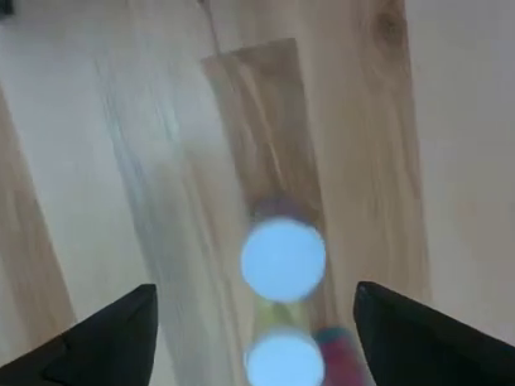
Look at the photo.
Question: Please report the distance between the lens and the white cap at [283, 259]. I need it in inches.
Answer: Approx. 4.9 inches

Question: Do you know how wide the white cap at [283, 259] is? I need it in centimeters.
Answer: Approx. 2.5 centimeters

